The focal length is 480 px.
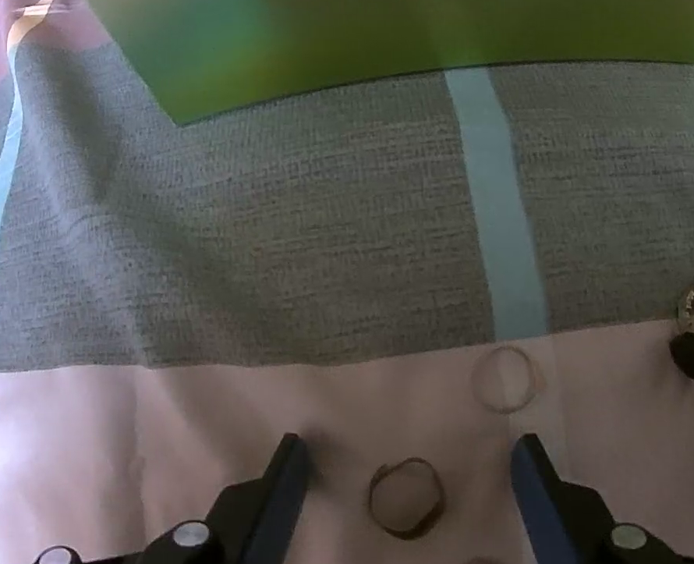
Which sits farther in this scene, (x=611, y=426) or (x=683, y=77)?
(x=683, y=77)

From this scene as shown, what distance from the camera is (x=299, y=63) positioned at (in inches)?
5.52

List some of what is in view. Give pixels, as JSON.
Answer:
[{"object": "dark ring", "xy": [406, 496]}, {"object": "pale ring", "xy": [508, 379]}]

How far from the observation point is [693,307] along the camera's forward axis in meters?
0.117

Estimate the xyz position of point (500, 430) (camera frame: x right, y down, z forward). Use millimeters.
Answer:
(39, 39, 116)

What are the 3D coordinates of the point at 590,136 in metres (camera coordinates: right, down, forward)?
(0.077, -0.049, 0.137)

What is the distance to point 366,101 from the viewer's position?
0.151 meters

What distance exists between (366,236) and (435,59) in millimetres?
66

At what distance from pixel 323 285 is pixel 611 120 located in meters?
0.110

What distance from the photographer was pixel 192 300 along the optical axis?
0.138m

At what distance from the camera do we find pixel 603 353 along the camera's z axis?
118mm

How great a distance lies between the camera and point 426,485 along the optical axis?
0.376 ft

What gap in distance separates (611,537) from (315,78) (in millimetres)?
150

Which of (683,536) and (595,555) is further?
(683,536)

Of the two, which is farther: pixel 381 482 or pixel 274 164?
pixel 274 164

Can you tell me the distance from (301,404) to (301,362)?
0.011 meters

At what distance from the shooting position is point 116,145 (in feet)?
0.527

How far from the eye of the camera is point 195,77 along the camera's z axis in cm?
13.7
